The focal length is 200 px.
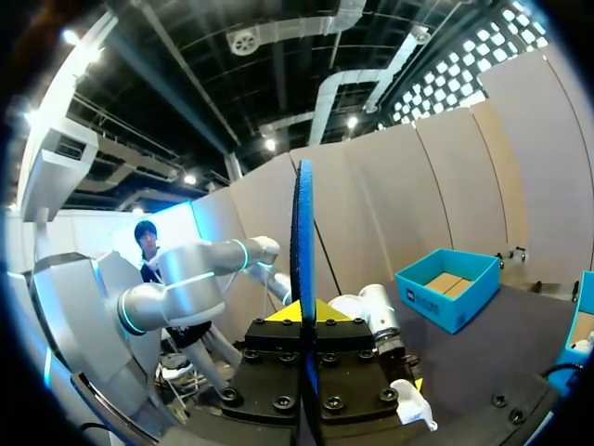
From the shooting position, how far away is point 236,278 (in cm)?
201.8

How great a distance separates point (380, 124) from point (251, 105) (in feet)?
14.202

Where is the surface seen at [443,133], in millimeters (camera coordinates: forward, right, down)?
(1548, 1420, -1016)

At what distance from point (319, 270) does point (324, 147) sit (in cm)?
119.7

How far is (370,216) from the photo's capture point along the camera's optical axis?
1.942 metres

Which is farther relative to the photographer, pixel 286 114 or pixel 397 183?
pixel 286 114

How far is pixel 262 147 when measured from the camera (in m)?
5.984

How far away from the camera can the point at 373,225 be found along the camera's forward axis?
6.387 ft

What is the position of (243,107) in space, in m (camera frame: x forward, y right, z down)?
(4.493, -1.862, -3.395)

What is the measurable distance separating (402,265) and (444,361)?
1704mm

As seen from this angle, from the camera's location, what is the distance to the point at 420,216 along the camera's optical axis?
183.5 centimetres

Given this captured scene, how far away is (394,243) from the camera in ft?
6.347

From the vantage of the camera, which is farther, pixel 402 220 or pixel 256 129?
pixel 256 129

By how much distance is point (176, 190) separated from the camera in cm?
527.8

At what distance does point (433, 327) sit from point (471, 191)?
1769 mm

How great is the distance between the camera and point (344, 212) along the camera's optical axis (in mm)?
1858

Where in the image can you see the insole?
[303,232]

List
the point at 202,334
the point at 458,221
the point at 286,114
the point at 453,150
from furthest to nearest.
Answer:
the point at 286,114
the point at 458,221
the point at 453,150
the point at 202,334
